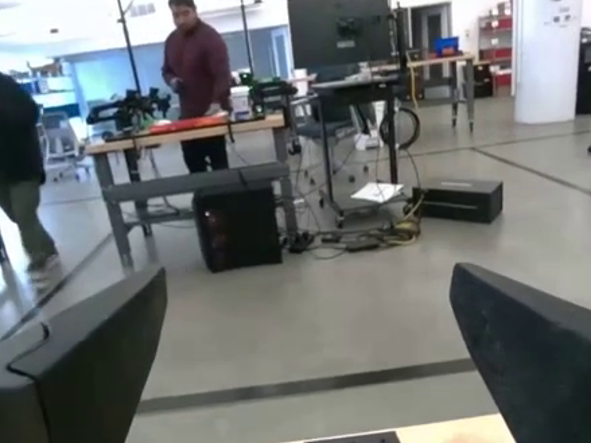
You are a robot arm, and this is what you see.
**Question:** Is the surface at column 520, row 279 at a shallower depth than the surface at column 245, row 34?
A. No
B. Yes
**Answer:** B

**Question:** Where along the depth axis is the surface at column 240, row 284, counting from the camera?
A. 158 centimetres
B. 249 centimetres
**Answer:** B

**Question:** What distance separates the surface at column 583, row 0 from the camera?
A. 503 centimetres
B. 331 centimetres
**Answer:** A

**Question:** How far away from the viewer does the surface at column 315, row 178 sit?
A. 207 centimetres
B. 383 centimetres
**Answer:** B

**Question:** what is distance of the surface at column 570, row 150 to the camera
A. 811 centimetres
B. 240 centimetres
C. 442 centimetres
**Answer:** C

